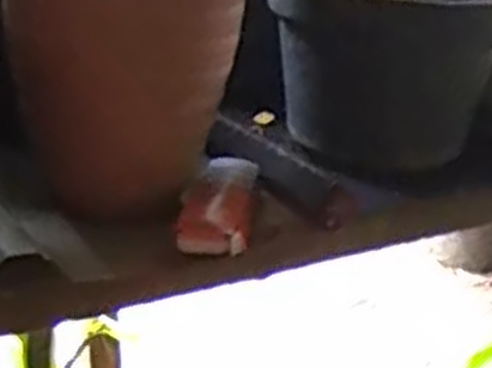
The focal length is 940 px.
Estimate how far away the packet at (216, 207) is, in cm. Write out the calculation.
Endpoints: (216, 158), (216, 256)
True size ≈ 7.2 cm
Size in pixels = 256 − 158 = 98 px
Distance from the camera = focal length × true size ÷ size in pixels = 940 × 7.2 ÷ 98 = 69.1 cm
